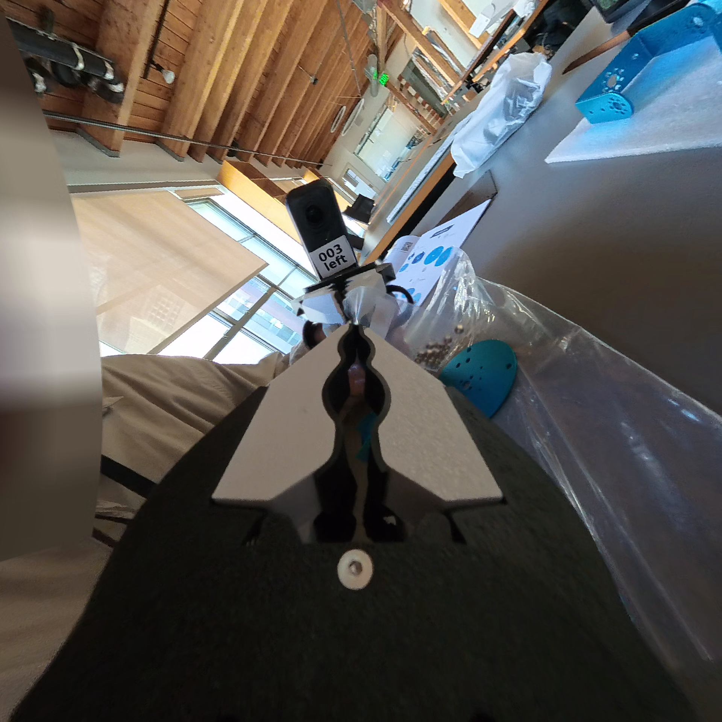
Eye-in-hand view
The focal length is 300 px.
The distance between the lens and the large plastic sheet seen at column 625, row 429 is 12.2 centimeters.
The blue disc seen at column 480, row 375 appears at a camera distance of 21.5 centimeters.
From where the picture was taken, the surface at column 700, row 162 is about 16.5 centimeters away.
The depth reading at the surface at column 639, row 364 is 13.2 centimeters.
